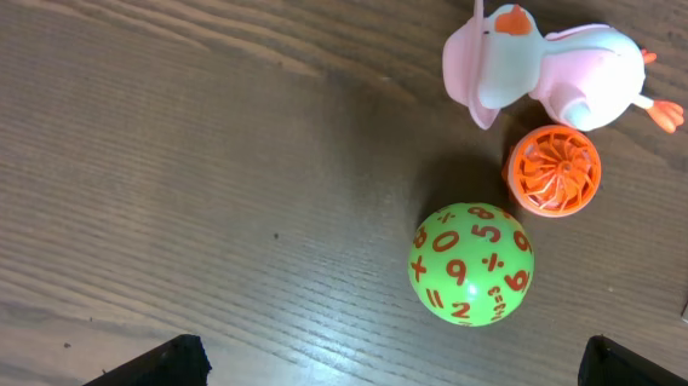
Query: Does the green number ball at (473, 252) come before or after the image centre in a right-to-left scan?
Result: Before
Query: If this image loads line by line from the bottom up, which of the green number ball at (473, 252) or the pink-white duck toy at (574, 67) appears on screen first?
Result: The green number ball
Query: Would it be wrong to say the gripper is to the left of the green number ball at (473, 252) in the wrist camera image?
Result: No
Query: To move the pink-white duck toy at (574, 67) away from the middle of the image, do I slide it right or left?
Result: Right
